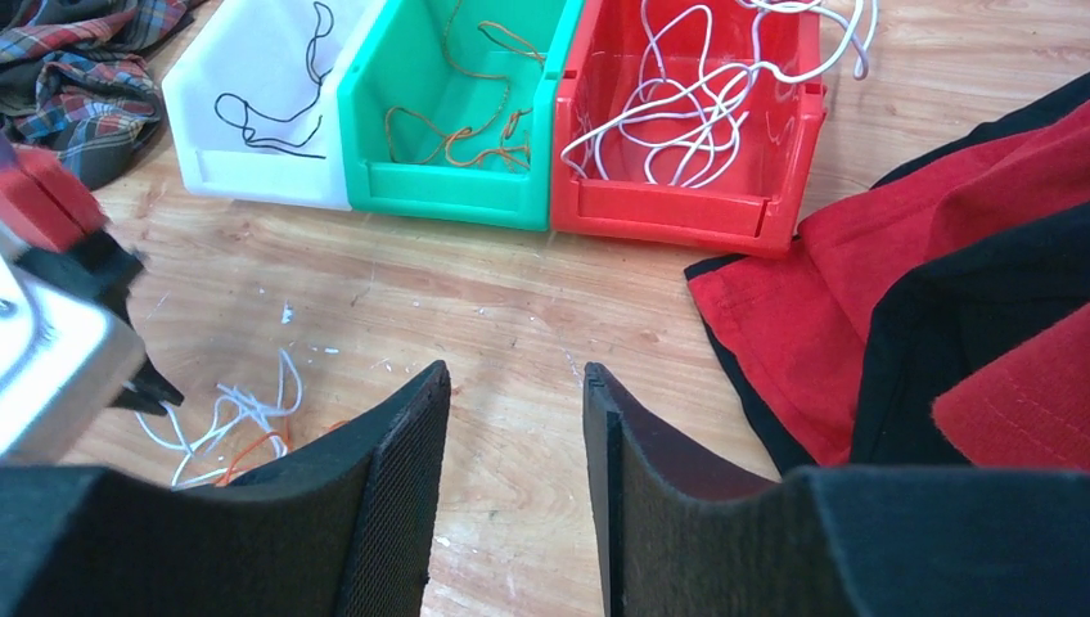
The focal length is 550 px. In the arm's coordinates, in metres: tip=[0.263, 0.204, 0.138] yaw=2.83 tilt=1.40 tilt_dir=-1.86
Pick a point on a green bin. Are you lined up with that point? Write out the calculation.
Green bin: at (442, 192)
Where the gripper would land if it went straight down: (570, 483)
Gap right in the picture ≈ -0.062 m
Gap up in the picture ≈ 0.149 m
Picture right, in the arm's axes = (cos(yaw), sin(yaw)) = (cos(2.83), sin(2.83)) = (-0.952, 0.307)
Picture up, in the arm's axes = (-sin(yaw), cos(yaw)) = (-0.307, -0.952)
Move = gap right × picture right + gap up × picture up = -0.062 × (-0.952, 0.307) + 0.149 × (-0.307, -0.952) = (0.013, -0.161) m
Target = tip + move = (0.263, 0.204) + (0.013, -0.161) = (0.276, 0.043) m
Length of the move = √(0.013² + (-0.161)²) = 0.162 m
Lined up (within 0.02 m)? 0.162 ≥ 0.02, so no
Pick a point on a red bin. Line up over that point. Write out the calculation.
Red bin: at (667, 211)
Where the gripper would land if it went straight down: (570, 483)
Gap right in the picture ≈ 0.057 m
Gap up in the picture ≈ 0.121 m
Picture right, in the arm's axes = (cos(yaw), sin(yaw)) = (cos(2.83), sin(2.83)) = (-0.952, 0.307)
Picture up, in the arm's axes = (-sin(yaw), cos(yaw)) = (-0.307, -0.952)
Move = gap right × picture right + gap up × picture up = 0.057 × (-0.952, 0.307) + 0.121 × (-0.307, -0.952) = (-0.091, -0.098) m
Target = tip + move = (0.263, 0.204) + (-0.091, -0.098) = (0.172, 0.106) m
Length of the move = √((-0.091)² + (-0.098)²) = 0.134 m
Lined up to begin with (within 0.02 m)? 0.134 ≥ 0.02, so no
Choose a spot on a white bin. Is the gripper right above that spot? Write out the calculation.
White bin: at (256, 180)
Where the gripper would land if it went straight down: (570, 483)
Gap right in the picture ≈ -0.183 m
Gap up in the picture ≈ 0.176 m
Picture right, in the arm's axes = (cos(yaw), sin(yaw)) = (cos(2.83), sin(2.83)) = (-0.952, 0.307)
Picture up, in the arm's axes = (-sin(yaw), cos(yaw)) = (-0.307, -0.952)
Move = gap right × picture right + gap up × picture up = -0.183 × (-0.952, 0.307) + 0.176 × (-0.307, -0.952) = (0.120, -0.224) m
Target = tip + move = (0.263, 0.204) + (0.120, -0.224) = (0.383, -0.020) m
Length of the move = √(0.120² + (-0.224)²) = 0.254 m
Lined up (within 0.02 m)? 0.254 ≥ 0.02, so no
